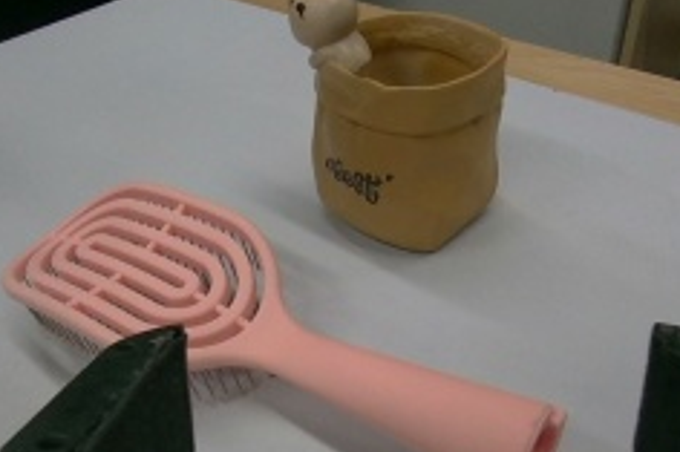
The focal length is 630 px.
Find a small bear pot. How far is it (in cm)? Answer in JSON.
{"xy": [407, 113], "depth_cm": 22.9}
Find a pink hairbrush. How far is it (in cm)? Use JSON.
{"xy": [154, 260], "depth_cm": 23.3}
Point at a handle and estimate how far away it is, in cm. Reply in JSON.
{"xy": [488, 430], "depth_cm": 16.9}
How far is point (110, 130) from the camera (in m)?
0.382
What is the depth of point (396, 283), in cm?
26.5
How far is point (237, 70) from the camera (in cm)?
43.3
